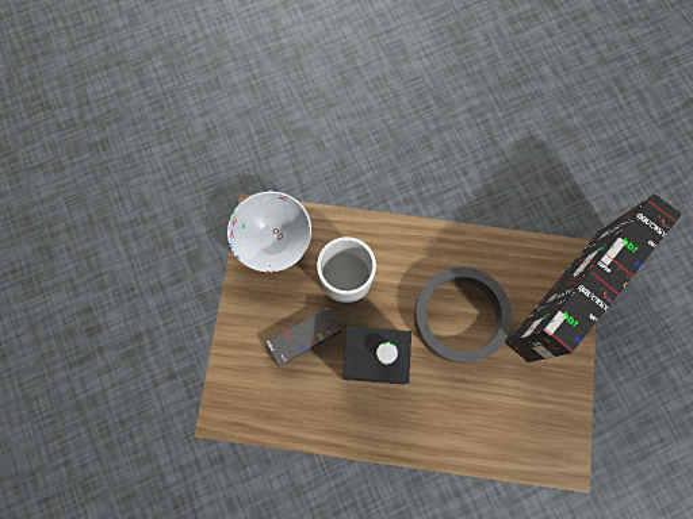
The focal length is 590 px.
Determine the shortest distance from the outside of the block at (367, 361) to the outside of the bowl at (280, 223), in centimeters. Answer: 8.3
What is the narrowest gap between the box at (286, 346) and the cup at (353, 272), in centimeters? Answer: 1.1
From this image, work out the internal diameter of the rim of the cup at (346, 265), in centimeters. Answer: 5.1
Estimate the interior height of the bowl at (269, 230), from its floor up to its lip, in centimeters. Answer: 3.2
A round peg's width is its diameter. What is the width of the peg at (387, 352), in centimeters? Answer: 1.9
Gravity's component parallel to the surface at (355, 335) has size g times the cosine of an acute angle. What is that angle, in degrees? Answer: 90
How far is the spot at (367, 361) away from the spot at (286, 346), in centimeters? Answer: 9.0
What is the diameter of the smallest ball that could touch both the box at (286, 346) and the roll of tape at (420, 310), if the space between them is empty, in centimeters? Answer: 7.6
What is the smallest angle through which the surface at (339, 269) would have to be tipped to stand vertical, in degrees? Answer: 90
